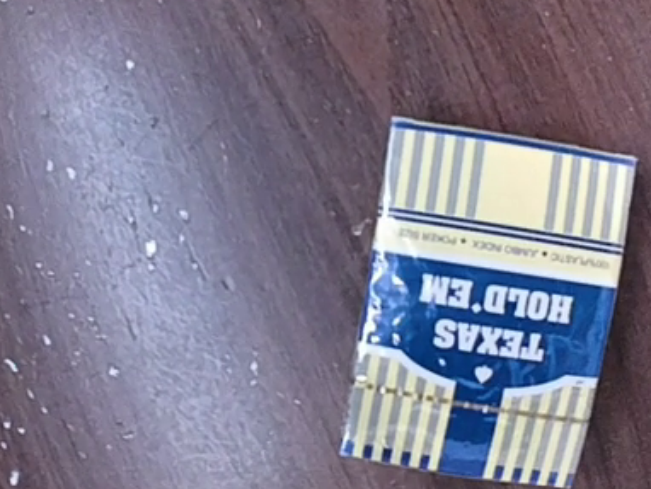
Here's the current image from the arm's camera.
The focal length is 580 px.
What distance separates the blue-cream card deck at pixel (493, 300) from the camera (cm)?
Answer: Approximately 14.0cm.
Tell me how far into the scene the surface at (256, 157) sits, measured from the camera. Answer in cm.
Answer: Approximately 17.2cm.
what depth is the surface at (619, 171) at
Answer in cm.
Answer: Approximately 13.5cm.
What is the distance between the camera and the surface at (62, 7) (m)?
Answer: Approximately 0.184m.
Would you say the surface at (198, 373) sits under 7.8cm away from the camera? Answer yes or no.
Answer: No.
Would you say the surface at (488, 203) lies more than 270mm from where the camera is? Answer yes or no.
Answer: No.
